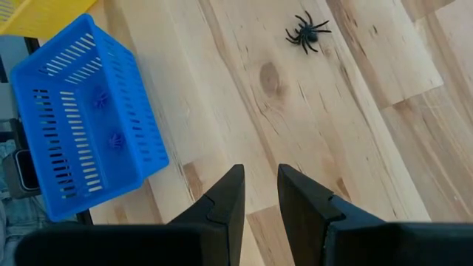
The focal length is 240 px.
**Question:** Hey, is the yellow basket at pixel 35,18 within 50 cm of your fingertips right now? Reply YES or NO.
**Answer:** YES

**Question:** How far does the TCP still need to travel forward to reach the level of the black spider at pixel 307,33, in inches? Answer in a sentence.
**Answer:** Depth-wise, along the approach, the black spider at pixel 307,33 lies in front of the fingers by 4.5 in.

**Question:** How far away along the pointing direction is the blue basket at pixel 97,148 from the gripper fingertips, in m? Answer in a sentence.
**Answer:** Depth-wise, along the approach, the blue basket at pixel 97,148 lies in front of the fingers by 0.149 m.

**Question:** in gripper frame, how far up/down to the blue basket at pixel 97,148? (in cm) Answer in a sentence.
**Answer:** The gripper's vertical error to the blue basket at pixel 97,148, expressed in its own frame, is 5.6 cm down.

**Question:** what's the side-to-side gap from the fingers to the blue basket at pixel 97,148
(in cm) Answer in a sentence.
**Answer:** The horizontal offset in the image from the tool tip to the blue basket at pixel 97,148 is 17.2 cm left.

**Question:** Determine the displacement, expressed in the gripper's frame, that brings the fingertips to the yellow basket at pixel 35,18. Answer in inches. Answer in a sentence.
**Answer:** In the end effector's own frame, reaching the yellow basket at pixel 35,18 takes a move of 8.7 in left, 3.1 in up and 6.8 in forward.

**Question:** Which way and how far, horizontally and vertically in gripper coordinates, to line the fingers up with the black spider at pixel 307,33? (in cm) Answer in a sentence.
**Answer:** To center the black spider at pixel 307,33 on the tool axis, the gripper moves 4.4 cm right and 6.3 cm up.

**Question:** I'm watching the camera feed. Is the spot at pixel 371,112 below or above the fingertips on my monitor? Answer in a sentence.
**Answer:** The spot at pixel 371,112 appears above the fingertips in the picture.

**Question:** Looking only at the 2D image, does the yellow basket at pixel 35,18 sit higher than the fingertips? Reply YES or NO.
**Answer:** YES.

